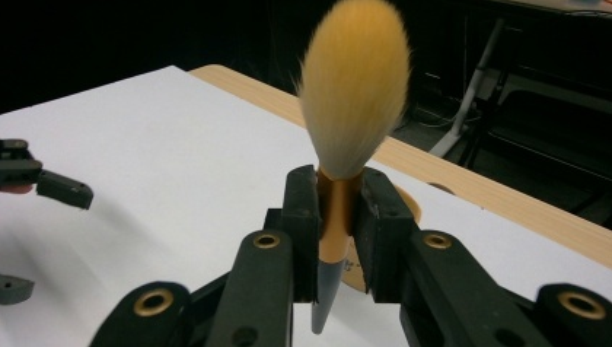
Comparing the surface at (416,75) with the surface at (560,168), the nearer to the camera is the surface at (560,168).
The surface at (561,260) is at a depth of 313 millimeters.
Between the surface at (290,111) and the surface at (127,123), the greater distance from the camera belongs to the surface at (290,111).
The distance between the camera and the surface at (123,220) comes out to 326 millimeters.
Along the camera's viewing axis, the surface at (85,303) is 258 millimeters out.
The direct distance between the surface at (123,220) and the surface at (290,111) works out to 323 millimeters.
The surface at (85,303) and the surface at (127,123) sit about 288 millimeters from each other.
